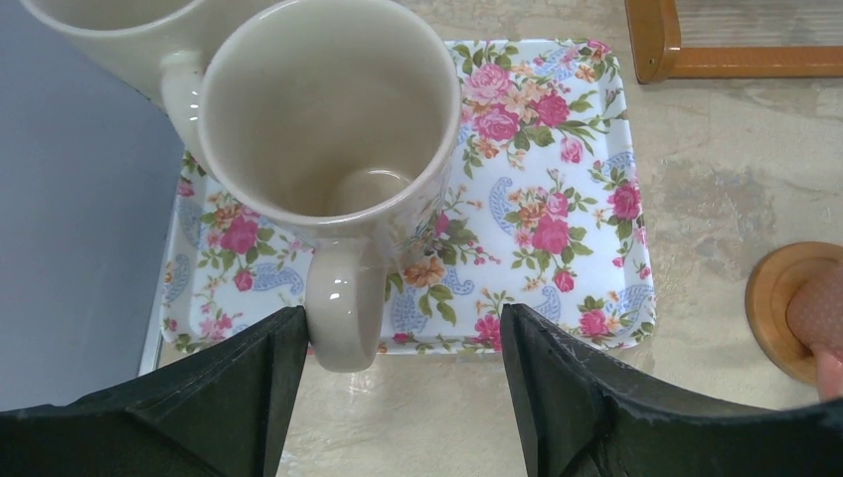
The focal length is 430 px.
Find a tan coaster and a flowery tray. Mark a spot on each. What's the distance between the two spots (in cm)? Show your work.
Tan coaster: at (800, 260), depth ≈ 26.2 cm
Flowery tray: at (540, 243), depth ≈ 27.4 cm
Difference in the image plane ≈ 15.9 cm
Depth difference = 27.4 - 26.2 = 1.2 cm
Distance = √(difference in the image plane² + depth difference²) = √(15.9² + 1.2²) = 15.9 cm
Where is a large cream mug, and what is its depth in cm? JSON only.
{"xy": [320, 131], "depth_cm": 20.9}
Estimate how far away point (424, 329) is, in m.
0.262
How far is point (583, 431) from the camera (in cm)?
7.6
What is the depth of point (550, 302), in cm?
26.4
